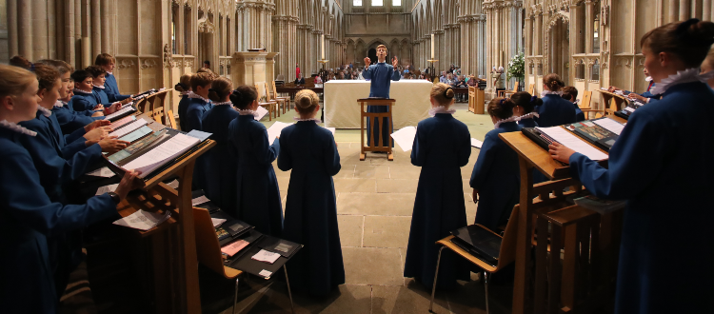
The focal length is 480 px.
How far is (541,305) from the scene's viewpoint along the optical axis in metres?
2.46

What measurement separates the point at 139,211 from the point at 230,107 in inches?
64.9

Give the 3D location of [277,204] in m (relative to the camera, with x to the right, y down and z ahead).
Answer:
(-0.58, 0.35, 3.52)

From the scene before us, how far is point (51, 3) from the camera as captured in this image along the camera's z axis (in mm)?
6402

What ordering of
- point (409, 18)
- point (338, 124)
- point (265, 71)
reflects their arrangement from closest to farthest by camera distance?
point (338, 124), point (265, 71), point (409, 18)

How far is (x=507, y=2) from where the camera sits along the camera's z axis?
16078 millimetres

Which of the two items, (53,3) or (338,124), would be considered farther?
(338,124)

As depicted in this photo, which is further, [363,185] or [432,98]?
[363,185]

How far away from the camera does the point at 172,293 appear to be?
97.0 inches

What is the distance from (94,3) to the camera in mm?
6984

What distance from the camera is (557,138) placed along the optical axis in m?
2.22

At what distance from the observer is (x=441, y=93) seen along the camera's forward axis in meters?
3.19

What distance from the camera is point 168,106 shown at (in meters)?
9.65

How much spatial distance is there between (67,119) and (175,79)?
6.48 meters

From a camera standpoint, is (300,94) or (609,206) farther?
(300,94)

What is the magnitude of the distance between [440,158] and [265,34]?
48.8ft

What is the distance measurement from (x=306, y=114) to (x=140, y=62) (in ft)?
20.6

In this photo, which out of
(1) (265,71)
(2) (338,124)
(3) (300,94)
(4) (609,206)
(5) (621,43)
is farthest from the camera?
(1) (265,71)

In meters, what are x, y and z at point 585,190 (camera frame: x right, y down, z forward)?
(1.23, 0.18, 2.59)

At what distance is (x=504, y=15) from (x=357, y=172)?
11760 millimetres

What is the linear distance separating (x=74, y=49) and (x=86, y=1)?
731mm

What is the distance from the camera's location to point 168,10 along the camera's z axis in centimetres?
888

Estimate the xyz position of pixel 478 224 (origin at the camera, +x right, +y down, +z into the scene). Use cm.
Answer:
(82, 45, 322)
